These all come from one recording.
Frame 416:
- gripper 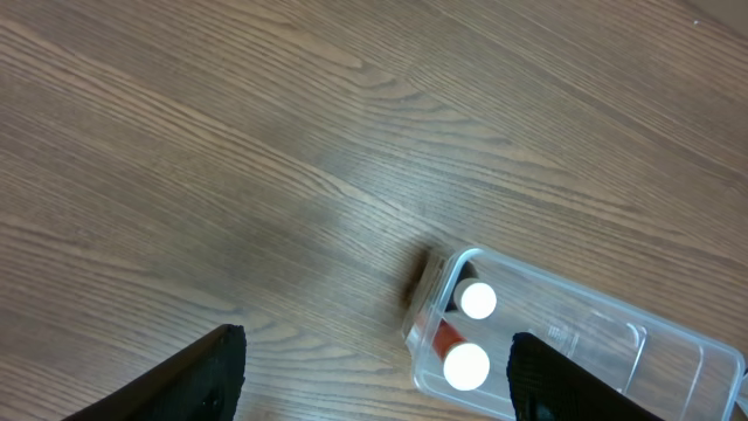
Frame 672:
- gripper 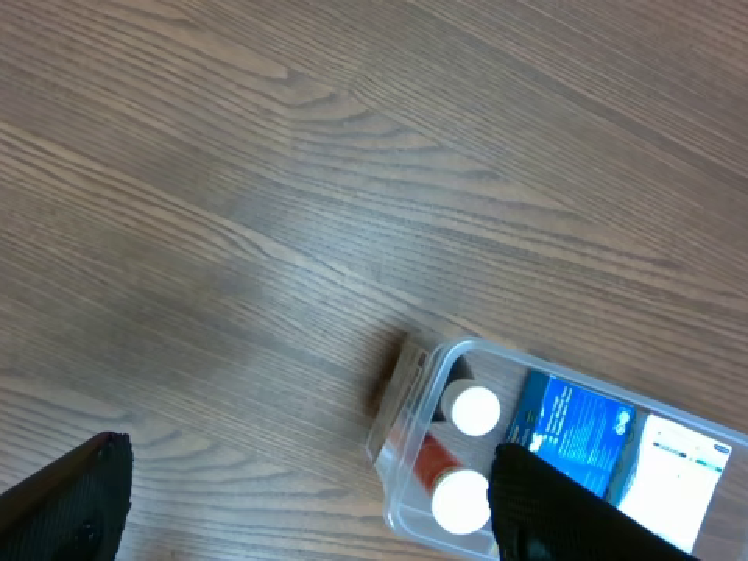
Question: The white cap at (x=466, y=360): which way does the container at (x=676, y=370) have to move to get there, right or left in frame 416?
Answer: left

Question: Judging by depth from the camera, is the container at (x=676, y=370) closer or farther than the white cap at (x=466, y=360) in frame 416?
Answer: farther

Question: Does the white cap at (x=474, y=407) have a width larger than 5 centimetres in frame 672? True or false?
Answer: false

